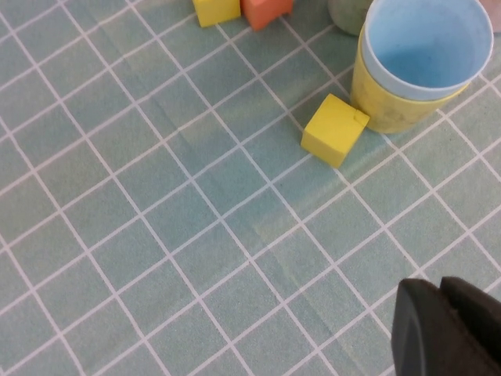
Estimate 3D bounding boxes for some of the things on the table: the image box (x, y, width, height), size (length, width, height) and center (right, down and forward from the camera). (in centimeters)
- yellow cube: [301, 94, 68, 74]; [3.8, 3.5, 3.5]; [6.2, -3.9, 35.9] cm

